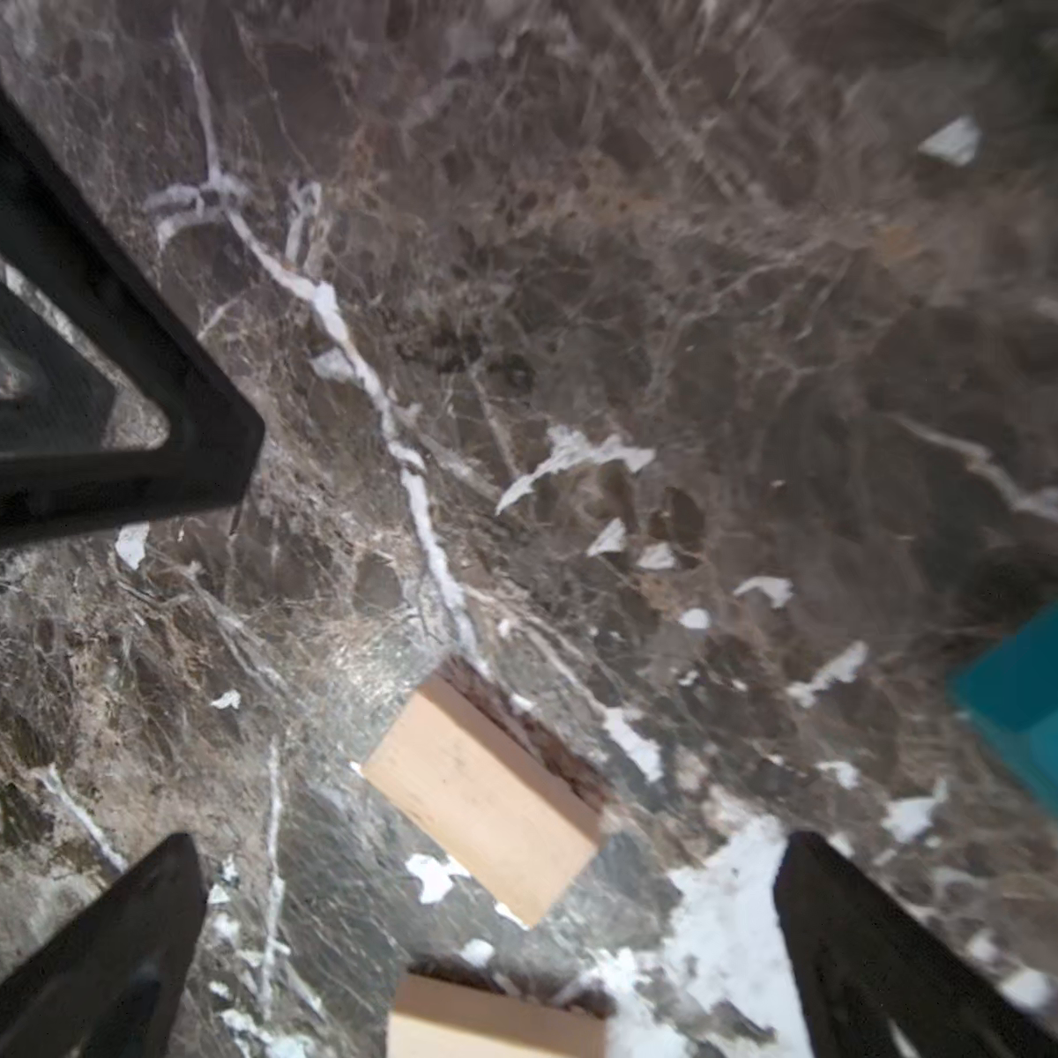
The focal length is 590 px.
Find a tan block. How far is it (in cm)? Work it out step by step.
Location: (497, 809)
Edges: (393, 725), (574, 877)
Apparent size = sqrt((574 - 393)^2 + (877 - 725)^2) = 236 px
True size ≈ 5.9 cm
Distance = focal length * true size / apparent size = 590 * 5.9 / 236 = 14.8 cm
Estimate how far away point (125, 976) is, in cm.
7.6
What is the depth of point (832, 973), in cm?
8.3
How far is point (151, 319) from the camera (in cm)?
7.8
